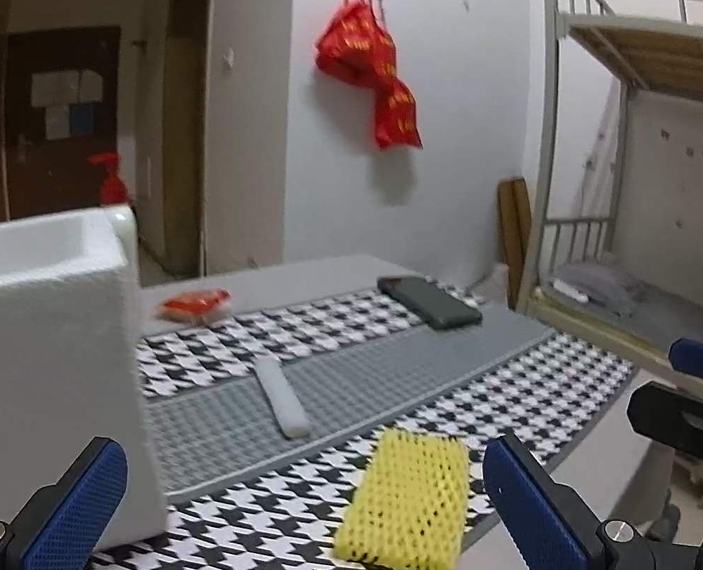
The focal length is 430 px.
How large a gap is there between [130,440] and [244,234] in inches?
67.08

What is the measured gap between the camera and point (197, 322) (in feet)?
1.542

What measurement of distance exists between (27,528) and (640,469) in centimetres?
39.6

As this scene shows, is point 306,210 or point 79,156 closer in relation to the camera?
point 306,210

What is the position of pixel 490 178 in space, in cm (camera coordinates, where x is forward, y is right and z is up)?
(221.1, 75.6, 57.6)

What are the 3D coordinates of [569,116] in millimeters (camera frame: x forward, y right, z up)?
(2085, 1239, 954)

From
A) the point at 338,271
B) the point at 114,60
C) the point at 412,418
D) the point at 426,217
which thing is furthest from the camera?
the point at 114,60

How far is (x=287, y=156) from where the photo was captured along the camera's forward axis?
145.8 centimetres

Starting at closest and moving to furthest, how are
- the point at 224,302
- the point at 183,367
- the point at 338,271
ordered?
1. the point at 183,367
2. the point at 224,302
3. the point at 338,271

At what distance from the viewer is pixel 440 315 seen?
0.523 metres

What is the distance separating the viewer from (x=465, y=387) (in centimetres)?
39.1

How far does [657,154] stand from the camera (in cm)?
172.3

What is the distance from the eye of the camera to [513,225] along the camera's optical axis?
2332 mm

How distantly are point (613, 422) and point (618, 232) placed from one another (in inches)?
81.05

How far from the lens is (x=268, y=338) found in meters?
0.455

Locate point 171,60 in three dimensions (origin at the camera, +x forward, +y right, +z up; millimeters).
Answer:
(2358, -1118, 1483)

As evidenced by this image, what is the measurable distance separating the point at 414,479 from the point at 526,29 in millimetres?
2681

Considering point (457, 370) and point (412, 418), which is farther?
point (457, 370)

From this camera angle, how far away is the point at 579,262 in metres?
1.694

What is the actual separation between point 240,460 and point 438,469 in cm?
13.5

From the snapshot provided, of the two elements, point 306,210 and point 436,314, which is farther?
point 306,210

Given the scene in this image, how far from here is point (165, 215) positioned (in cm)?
272.0

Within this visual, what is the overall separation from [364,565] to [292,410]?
143 millimetres
